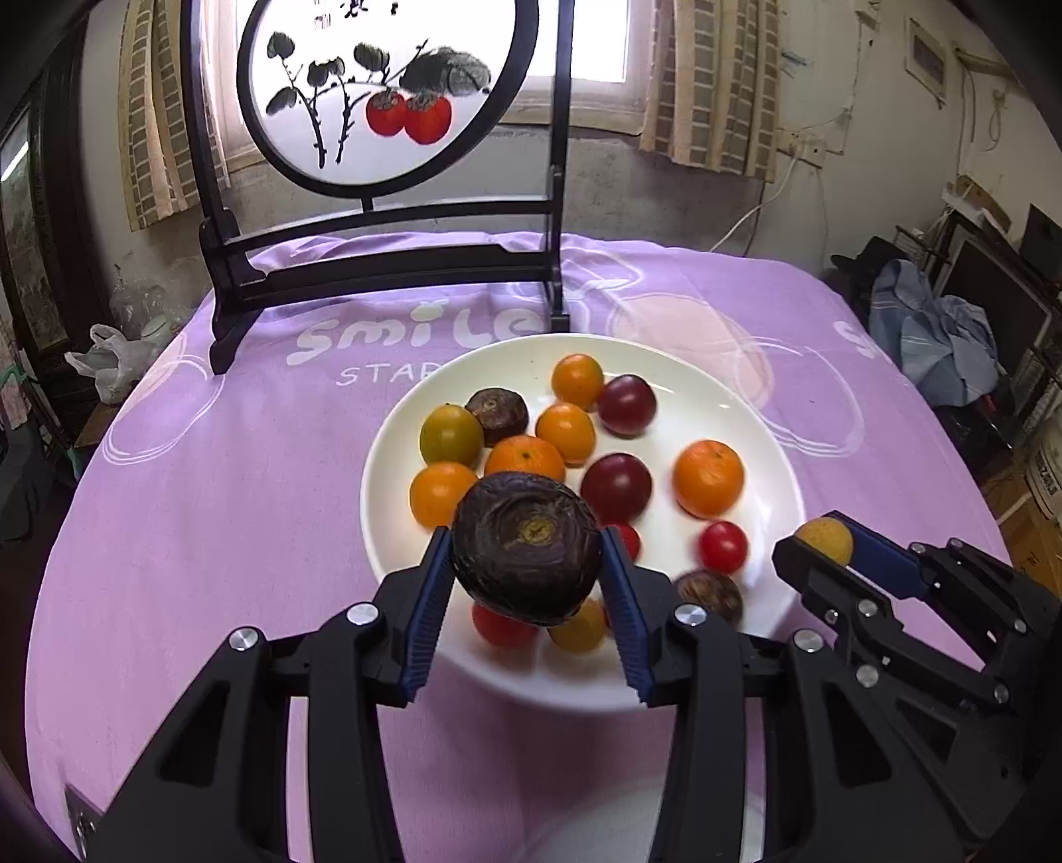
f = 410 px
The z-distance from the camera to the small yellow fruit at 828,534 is 4.7 inches.
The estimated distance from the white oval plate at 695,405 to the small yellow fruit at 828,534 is 6.7 inches.
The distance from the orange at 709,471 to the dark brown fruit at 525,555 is 5.8 inches.
